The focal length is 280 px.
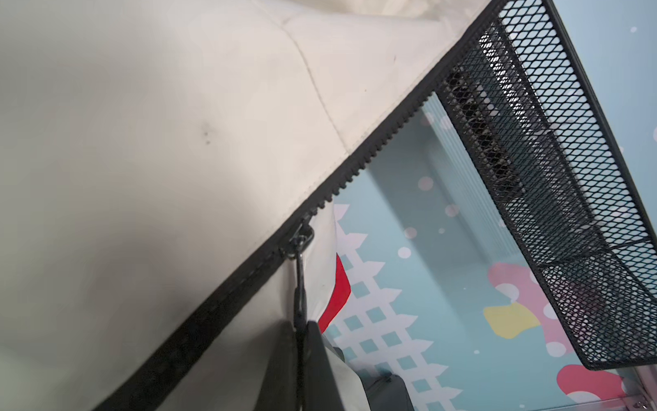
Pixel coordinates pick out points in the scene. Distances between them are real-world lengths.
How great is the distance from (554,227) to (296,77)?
294 millimetres

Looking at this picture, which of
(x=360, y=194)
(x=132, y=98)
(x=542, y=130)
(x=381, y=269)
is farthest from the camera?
(x=381, y=269)

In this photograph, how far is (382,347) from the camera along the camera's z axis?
59.8 centimetres

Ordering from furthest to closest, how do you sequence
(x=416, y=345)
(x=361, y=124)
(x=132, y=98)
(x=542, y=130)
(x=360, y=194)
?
(x=416, y=345) > (x=360, y=194) > (x=542, y=130) > (x=361, y=124) > (x=132, y=98)

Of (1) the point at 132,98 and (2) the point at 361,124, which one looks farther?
(2) the point at 361,124

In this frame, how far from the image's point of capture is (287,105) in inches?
3.08

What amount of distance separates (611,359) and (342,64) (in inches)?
16.17

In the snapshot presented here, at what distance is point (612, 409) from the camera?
53.7cm

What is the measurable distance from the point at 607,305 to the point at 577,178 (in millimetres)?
128

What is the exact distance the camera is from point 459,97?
9.62 inches

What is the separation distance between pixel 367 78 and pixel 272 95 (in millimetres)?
33

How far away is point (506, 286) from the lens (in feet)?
1.673

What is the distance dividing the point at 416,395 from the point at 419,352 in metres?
0.112

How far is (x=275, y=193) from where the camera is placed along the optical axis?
7.8 cm

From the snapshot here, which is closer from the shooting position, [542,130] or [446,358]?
[542,130]

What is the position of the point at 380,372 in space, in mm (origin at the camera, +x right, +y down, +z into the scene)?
(106, 329, 624)

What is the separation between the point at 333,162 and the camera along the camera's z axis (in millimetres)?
83

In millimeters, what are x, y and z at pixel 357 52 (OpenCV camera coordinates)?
(9, -46, 88)

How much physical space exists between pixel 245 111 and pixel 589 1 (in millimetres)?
485

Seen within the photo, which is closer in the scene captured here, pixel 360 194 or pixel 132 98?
pixel 132 98

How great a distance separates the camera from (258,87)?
0.245 ft

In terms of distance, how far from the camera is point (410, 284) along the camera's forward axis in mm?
534

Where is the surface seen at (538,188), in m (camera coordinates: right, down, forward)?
(0.182, -0.015, 0.263)
